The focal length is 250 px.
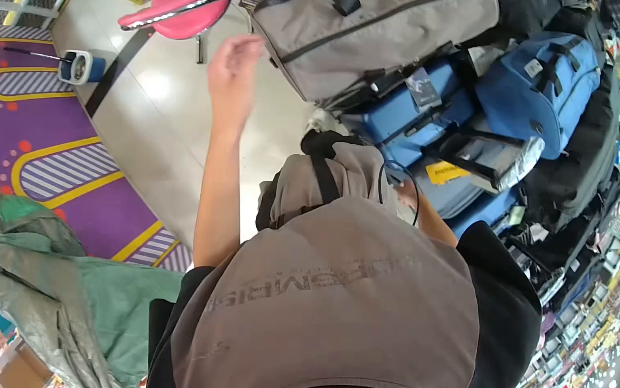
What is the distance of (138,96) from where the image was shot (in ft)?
4.35

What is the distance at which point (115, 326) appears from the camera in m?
0.66

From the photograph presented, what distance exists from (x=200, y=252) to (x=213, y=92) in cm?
23.3

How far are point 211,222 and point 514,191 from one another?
48.81 inches

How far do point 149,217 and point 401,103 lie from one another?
5.867 feet

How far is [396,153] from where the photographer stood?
2.653ft

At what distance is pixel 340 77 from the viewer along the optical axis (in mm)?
466

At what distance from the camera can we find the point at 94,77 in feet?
3.95

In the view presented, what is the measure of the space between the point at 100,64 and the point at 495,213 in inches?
108.32

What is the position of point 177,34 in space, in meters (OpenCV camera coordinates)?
(-0.506, -0.626, 0.726)

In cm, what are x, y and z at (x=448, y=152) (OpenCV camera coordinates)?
(49.8, -14.3, 78.9)

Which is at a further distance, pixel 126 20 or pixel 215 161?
pixel 126 20

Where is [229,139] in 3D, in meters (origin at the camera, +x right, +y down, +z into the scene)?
(-0.101, -0.069, 0.298)

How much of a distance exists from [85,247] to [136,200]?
26.83 inches

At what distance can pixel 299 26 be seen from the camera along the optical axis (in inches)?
14.03

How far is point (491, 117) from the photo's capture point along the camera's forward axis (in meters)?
0.73

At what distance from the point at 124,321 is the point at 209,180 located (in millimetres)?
940

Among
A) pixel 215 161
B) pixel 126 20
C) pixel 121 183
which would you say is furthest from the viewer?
pixel 121 183

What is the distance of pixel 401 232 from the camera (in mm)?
293

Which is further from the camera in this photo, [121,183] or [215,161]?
[121,183]

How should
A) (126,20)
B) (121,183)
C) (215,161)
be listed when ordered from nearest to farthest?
(215,161) < (126,20) < (121,183)

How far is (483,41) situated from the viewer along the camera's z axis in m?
0.62
